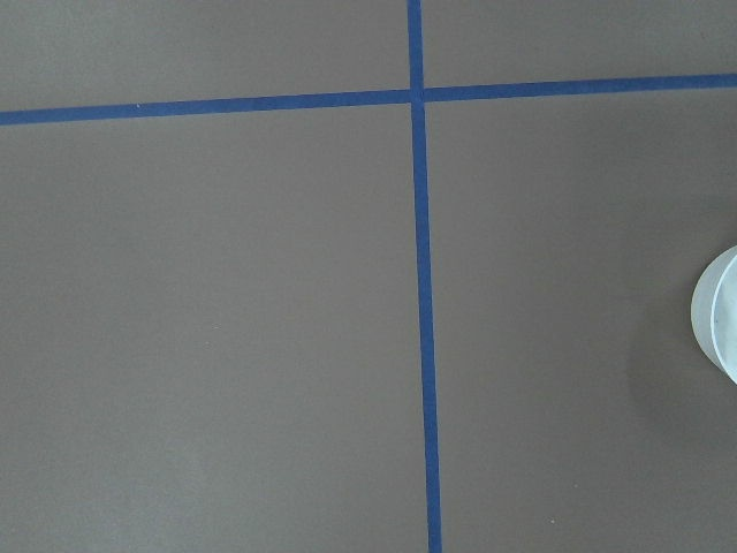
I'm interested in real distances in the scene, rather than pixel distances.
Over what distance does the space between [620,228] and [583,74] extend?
0.111 metres

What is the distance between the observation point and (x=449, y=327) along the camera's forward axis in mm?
385

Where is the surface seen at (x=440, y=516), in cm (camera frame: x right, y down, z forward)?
(5.2, 17.3, 39.2)

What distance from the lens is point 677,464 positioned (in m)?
0.385

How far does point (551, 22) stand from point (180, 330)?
34.2cm

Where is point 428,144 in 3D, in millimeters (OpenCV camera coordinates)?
(42, -96, 380)

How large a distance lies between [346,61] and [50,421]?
34.0 centimetres

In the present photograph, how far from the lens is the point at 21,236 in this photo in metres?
0.389

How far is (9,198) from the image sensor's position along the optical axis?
1.272ft

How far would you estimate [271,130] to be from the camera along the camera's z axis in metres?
0.382

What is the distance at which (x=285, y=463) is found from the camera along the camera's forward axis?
1.287 ft

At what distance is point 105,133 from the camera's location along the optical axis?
15.13 inches

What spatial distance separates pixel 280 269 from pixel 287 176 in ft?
0.217

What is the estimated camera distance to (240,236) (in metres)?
0.386

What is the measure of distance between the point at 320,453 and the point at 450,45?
306mm

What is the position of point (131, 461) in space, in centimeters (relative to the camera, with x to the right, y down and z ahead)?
(-17.5, 13.4, 39.5)

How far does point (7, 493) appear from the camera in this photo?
1.306ft

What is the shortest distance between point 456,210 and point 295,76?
14.8 cm
